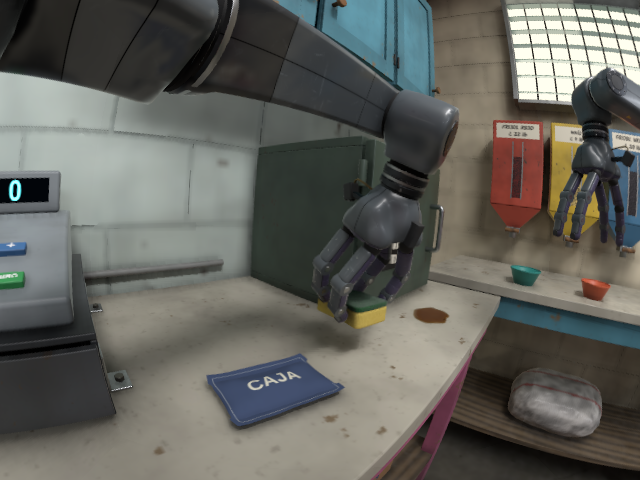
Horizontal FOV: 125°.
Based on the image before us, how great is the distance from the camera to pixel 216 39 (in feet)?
0.361

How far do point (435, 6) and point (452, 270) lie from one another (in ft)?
5.813

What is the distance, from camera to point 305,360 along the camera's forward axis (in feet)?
1.255

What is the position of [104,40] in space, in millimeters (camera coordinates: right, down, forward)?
(-81, -75, 70)

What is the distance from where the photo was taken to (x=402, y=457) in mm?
819

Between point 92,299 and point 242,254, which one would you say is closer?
point 92,299

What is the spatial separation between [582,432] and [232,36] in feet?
5.099

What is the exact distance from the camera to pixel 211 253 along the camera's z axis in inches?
28.31

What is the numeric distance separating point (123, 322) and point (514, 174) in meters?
1.513

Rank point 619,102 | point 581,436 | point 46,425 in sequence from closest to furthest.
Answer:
point 46,425 → point 619,102 → point 581,436

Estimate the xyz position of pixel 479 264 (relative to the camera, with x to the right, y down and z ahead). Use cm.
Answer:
(77.4, 11.9, 127.3)

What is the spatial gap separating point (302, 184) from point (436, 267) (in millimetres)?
753

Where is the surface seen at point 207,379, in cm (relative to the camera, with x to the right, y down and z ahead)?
(-13.4, 16.6, 30.4)

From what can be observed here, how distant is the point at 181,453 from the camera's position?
194 mm

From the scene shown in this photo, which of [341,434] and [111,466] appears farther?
[341,434]

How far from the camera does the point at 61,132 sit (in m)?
0.396

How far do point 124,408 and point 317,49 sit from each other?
38.5 cm

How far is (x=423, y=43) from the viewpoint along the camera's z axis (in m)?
0.908

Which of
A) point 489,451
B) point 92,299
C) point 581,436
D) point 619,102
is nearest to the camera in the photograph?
point 619,102

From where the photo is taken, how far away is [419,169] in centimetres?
31.4

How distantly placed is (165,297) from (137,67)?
573 mm

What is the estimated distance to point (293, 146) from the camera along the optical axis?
0.664 m

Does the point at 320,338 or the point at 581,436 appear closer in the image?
the point at 320,338
